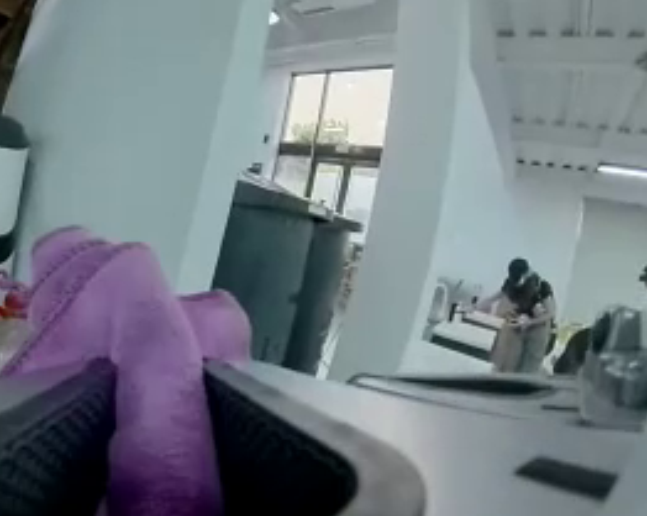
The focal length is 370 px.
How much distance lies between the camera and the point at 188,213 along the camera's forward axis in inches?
26.15

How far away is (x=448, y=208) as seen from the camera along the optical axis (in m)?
1.368

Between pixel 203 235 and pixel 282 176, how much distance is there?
7.067 m

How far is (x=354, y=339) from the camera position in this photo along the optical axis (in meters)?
1.444

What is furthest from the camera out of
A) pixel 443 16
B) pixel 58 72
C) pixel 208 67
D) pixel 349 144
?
pixel 349 144

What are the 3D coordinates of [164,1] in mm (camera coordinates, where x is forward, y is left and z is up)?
(749, 359, 662)

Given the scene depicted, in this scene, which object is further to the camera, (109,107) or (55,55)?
(55,55)

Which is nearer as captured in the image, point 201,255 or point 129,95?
point 201,255

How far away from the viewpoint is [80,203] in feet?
2.852

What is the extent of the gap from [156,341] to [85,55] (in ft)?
4.331

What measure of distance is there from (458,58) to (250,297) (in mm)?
1093

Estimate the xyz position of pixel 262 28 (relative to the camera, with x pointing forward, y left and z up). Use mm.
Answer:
(691, 95, 476)

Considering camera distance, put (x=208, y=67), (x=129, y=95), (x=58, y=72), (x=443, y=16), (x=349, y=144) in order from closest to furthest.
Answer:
(x=208, y=67)
(x=129, y=95)
(x=58, y=72)
(x=443, y=16)
(x=349, y=144)

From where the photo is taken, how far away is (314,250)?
1.508 m

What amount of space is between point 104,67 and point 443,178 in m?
1.166

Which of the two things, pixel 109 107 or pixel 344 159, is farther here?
pixel 344 159

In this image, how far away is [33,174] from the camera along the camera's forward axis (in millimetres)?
1085

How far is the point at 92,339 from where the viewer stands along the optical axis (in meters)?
0.098

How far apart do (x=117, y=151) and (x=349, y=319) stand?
101.0 centimetres

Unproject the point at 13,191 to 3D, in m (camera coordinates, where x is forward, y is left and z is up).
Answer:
(0.876, 0.952, 0.181)

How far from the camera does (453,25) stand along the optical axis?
4.222ft

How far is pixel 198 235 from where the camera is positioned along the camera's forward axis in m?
0.680

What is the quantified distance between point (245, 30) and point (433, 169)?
2.859 feet
